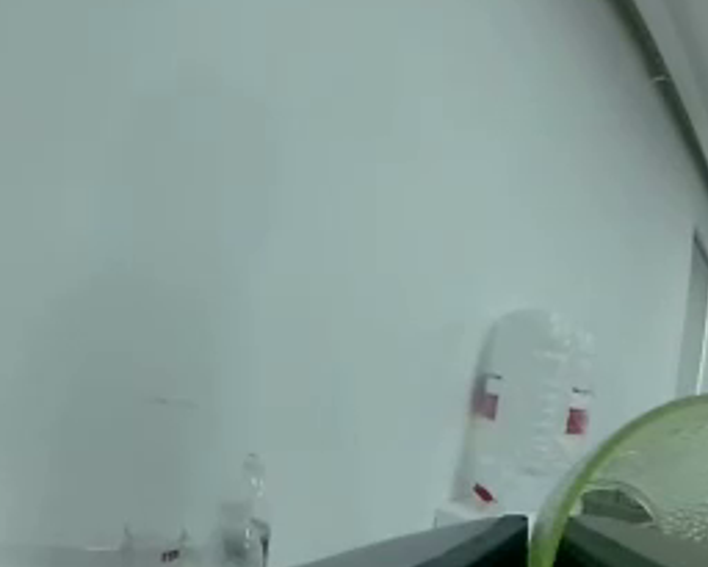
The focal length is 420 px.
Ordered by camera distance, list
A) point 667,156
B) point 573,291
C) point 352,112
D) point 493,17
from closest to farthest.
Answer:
point 352,112
point 493,17
point 573,291
point 667,156

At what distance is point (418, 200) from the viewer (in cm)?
85.4

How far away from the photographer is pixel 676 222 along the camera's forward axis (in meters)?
1.73

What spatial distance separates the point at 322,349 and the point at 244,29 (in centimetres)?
53.7

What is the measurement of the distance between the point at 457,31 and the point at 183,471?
101.8 centimetres

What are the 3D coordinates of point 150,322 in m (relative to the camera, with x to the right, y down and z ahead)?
(-0.285, 0.049, 0.611)

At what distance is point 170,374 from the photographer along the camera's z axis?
62.2cm

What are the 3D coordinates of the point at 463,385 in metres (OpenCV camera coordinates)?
(0.238, 0.235, 0.918)

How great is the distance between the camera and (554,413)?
2.478 ft

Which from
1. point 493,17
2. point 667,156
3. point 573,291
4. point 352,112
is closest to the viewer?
point 352,112

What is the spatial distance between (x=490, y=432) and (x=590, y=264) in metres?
0.74

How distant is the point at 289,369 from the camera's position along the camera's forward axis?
2.352 feet

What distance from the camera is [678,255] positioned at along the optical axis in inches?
69.23

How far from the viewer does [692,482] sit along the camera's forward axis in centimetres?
9.2

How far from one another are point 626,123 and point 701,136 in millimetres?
822

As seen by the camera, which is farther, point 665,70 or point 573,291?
point 665,70

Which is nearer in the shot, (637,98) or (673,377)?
(637,98)

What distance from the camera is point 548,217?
3.584 feet

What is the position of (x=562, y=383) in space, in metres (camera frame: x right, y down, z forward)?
(0.416, 0.208, 0.766)

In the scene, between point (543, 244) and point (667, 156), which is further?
point (667, 156)

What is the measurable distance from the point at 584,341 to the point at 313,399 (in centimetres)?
57.5

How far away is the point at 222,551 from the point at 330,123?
0.65 meters

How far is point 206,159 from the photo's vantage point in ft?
2.12
